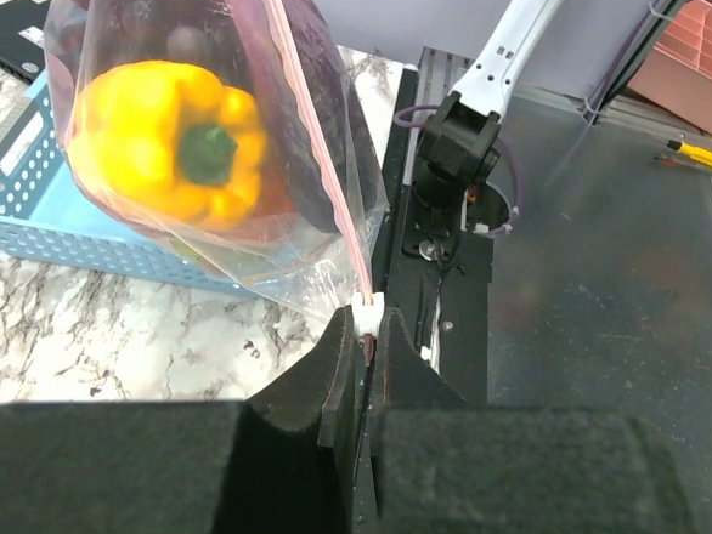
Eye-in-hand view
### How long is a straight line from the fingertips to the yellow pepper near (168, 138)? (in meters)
0.112 meters.

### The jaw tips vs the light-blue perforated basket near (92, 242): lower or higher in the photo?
Lower.

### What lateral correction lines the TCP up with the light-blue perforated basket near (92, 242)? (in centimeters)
Left by 25.8 centimeters.

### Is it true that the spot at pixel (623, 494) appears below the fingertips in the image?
Yes.

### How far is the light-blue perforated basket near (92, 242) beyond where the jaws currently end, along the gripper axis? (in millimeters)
198 millimeters.

